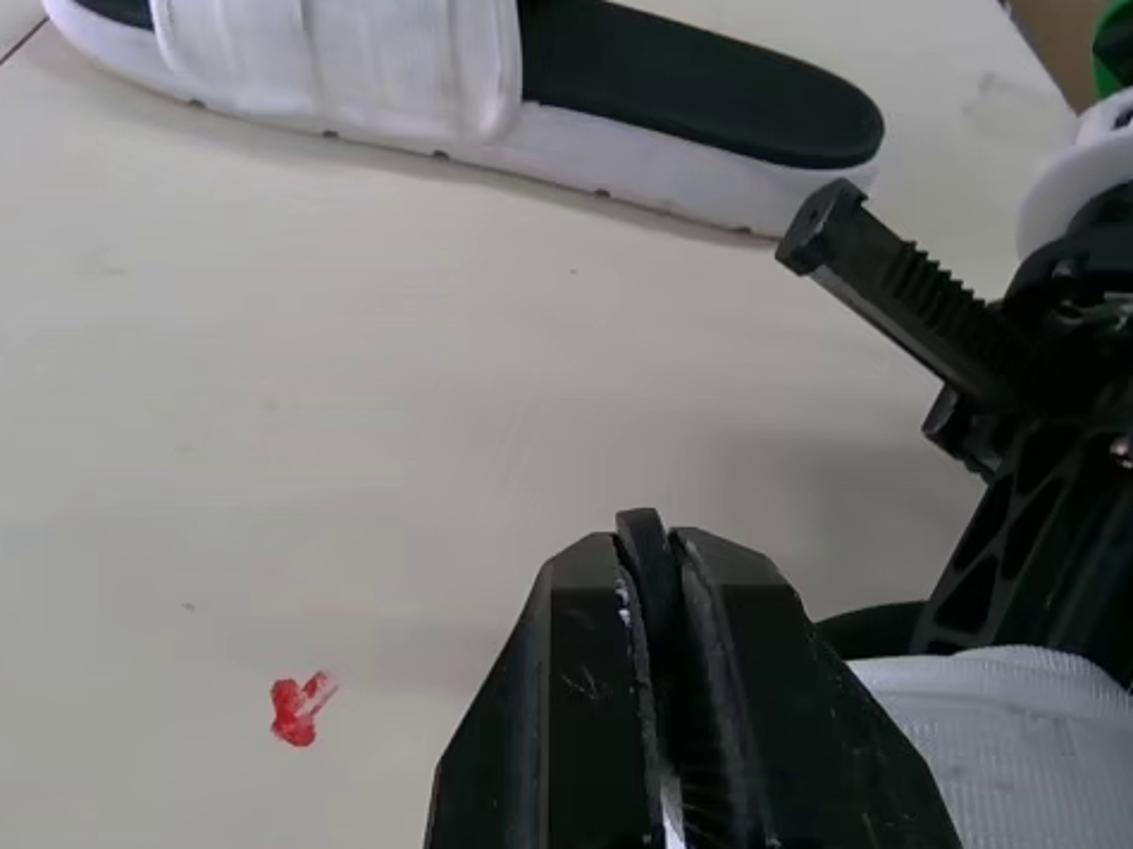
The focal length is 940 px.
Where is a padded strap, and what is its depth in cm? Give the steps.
Location: (382, 36)
Edges: (156, 28), (516, 28)
Span in the image = 516 - 156 = 360 px
Real span ≈ 10.2 cm
Distance = focal length * real span / span in the image = 940 * 10.2 / 360 = 26.6 cm
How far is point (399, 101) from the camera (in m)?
0.270
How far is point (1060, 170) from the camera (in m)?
0.139
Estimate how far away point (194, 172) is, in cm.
26.0
